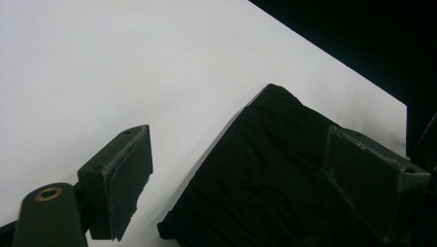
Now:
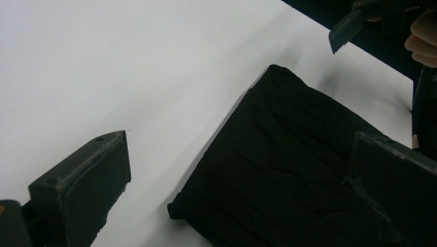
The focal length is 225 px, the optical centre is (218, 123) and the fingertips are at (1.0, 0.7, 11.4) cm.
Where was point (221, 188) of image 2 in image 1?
[212, 206]
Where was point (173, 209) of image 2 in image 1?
[163, 228]
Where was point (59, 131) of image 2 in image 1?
[54, 142]
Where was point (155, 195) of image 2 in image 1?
[146, 212]
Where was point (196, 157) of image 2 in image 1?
[188, 175]
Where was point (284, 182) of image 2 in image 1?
[274, 202]
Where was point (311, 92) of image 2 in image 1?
[305, 110]
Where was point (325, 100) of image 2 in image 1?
[318, 118]
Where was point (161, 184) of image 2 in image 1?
[152, 201]
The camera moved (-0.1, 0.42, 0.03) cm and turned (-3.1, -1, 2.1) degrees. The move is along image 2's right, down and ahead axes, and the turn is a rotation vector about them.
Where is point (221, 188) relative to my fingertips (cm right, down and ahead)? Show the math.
In image 1: (212, 206)
Lens distortion: small
Without the rotation = (212, 206) rotated by (3.1, 1, -2.1) degrees = (219, 193)
Parallax in y = 193 - 188 = 5 px, too small to triangulate
Depth by eye ≈ 16.2 cm
Right of the camera = (x - centre x) × depth / focal length = (221 - 218) × 16.2 / 225 = 0.2 cm
Down from the camera = (y - centre y) × depth / focal length = (188 - 123) × 16.2 / 225 = 4.7 cm
From the fingertips = (right, down, depth) - fingertips = (0.2, 4.7, 16.2) - (1.0, 0.7, 11.4) = (-0.8, 4.0, 4.8) cm
Would closing now pinch that exact spot? no
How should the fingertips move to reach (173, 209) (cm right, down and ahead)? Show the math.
In image 1: (163, 228)
Lens distortion: small
Without the rotation = (163, 228) rotated by (3.1, 1, -2.1) degrees = (172, 215)
Parallax in y = 215 - 209 = 6 px, too small to triangulate
Depth by eye ≈ 14.4 cm
Right of the camera = (x - centre x) × depth / focal length = (173 - 218) × 14.4 / 225 = -2.9 cm
Down from the camera = (y - centre y) × depth / focal length = (209 - 123) × 14.4 / 225 = 5.5 cm
From the fingertips = (right, down, depth) - fingertips = (-2.9, 5.5, 14.4) - (1.0, 0.7, 11.4) = (-3.9, 4.8, 3.0) cm
Would closing now pinch that exact spot? no
